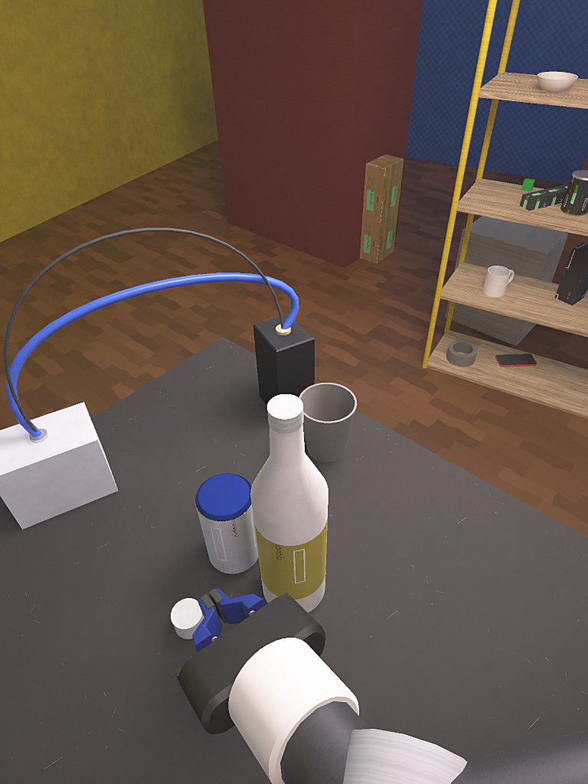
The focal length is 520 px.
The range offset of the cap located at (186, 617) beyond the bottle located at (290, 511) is 10.4 cm.
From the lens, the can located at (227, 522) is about 56.9 cm away.
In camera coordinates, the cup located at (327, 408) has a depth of 78.7 cm.
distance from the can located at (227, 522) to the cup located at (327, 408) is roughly 27.6 cm
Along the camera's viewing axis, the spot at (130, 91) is 337.7 cm out.
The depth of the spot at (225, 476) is 60.6 cm.
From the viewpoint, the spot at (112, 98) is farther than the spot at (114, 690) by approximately 272.5 cm.
